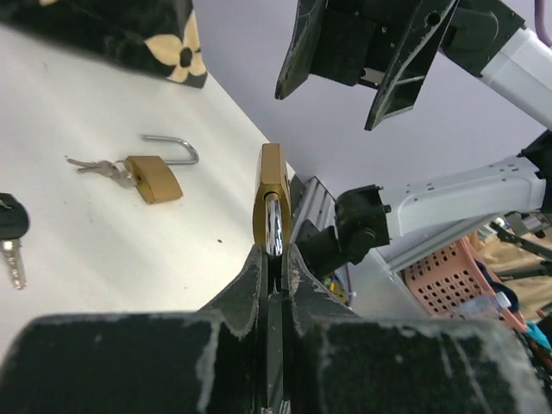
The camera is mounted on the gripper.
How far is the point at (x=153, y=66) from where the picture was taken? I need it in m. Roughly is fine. 0.48 m
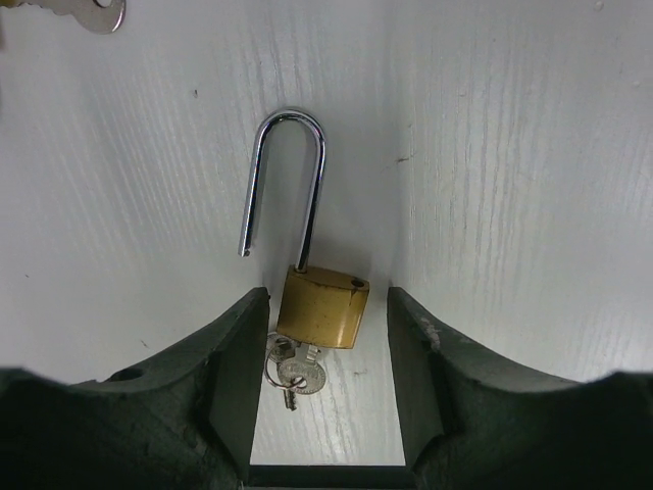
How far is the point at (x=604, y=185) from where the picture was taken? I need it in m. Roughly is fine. 0.13 m
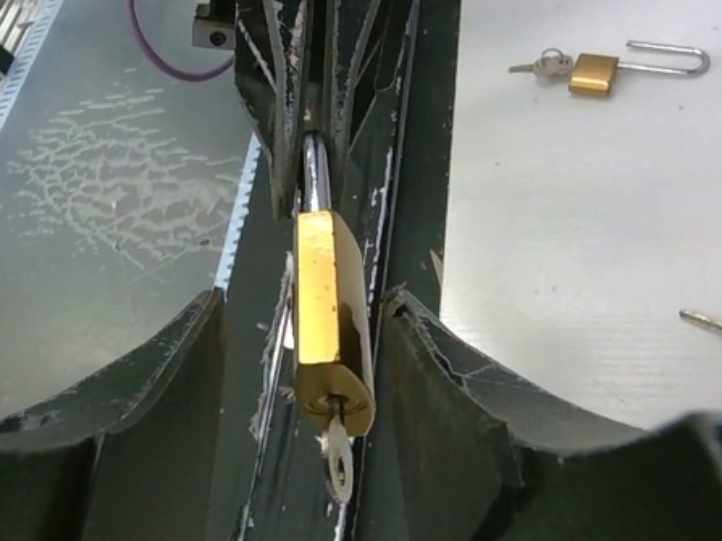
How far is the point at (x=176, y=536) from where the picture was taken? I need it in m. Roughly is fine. 0.09 m
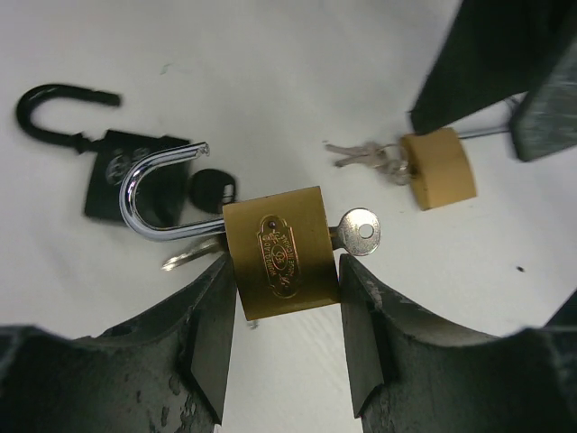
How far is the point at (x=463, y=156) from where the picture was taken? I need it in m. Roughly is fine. 0.26 m
